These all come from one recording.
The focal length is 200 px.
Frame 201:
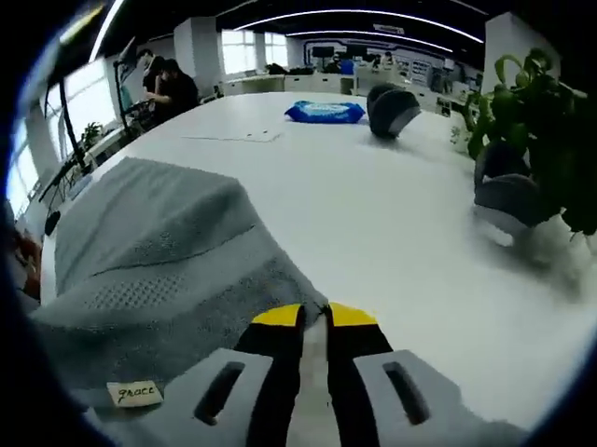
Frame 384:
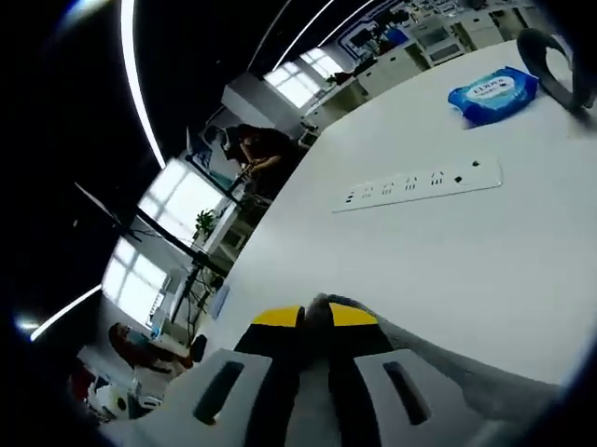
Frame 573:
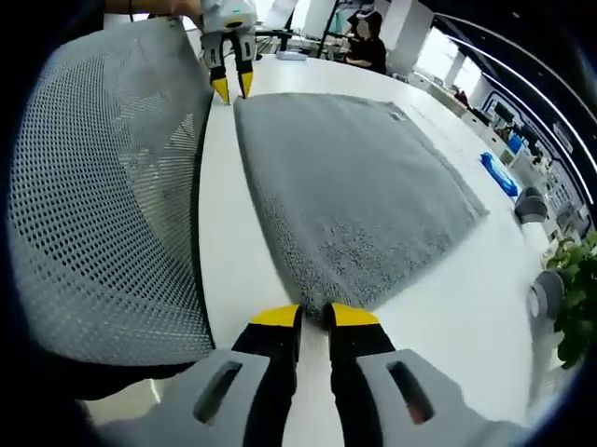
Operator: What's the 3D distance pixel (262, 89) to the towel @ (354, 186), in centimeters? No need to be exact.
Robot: 28
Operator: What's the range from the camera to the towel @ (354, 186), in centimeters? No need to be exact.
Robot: 20
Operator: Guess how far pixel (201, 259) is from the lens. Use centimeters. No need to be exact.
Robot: 13
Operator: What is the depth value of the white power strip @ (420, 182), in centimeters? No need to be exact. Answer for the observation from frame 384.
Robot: 24
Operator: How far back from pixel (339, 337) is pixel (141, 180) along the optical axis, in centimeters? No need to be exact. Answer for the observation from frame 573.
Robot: 3
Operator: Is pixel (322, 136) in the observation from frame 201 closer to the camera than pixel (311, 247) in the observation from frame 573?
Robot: no
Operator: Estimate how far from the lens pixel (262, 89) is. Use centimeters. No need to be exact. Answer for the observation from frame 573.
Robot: 32
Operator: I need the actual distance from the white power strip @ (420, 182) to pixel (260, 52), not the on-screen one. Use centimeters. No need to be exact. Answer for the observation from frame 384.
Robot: 519
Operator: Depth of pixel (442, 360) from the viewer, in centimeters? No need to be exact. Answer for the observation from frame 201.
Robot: 9
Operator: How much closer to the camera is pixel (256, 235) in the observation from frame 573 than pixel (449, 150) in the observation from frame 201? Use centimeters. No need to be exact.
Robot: 20
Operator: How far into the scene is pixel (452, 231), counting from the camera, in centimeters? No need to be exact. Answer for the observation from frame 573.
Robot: 20
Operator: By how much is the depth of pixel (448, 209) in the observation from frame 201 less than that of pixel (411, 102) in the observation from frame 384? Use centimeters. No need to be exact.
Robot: 20
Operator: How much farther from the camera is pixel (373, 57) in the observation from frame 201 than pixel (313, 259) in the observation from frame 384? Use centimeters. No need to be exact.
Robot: 355
